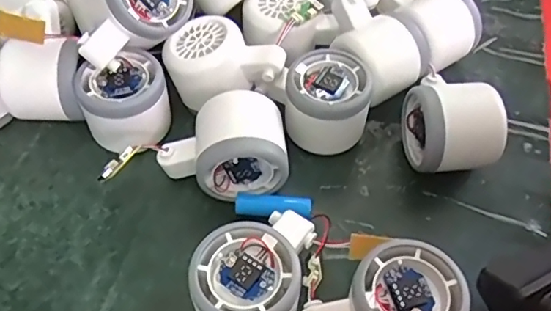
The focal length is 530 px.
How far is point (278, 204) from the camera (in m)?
0.344
